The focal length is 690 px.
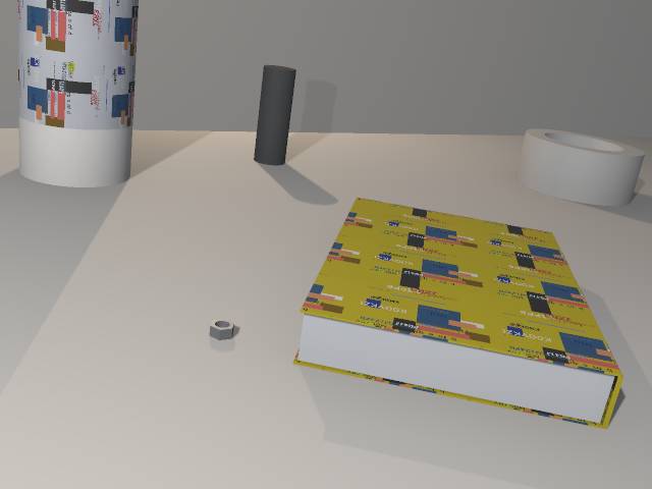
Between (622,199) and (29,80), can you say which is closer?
(29,80)

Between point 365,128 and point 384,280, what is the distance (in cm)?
257.2

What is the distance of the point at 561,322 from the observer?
304 mm

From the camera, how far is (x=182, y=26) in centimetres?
243.8

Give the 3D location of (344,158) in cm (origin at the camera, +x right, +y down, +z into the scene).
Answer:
(1.8, -8.4, 67.6)

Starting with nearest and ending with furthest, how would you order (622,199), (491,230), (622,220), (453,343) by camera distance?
(453,343) < (491,230) < (622,220) < (622,199)

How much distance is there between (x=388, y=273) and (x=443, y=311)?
1.64 inches

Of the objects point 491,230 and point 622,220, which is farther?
point 622,220

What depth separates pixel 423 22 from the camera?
2765 millimetres

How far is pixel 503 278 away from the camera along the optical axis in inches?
13.62

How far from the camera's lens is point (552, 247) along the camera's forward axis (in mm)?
409

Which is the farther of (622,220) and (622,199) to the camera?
(622,199)

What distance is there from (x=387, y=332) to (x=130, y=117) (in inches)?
11.58

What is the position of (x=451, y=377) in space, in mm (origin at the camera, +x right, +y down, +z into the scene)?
(51, 54, 278)

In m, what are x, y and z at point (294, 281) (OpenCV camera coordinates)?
(-0.017, 0.020, 0.368)

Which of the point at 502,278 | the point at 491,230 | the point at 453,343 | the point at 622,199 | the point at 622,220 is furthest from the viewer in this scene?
the point at 622,199

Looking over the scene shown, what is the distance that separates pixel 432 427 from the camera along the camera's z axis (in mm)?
256

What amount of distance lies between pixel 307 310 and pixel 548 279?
0.470 ft

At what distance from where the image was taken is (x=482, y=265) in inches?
14.18

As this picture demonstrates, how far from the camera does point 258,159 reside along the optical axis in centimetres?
60.9

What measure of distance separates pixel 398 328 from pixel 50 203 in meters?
0.262

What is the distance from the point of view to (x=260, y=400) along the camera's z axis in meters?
0.257

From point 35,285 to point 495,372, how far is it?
0.690 ft
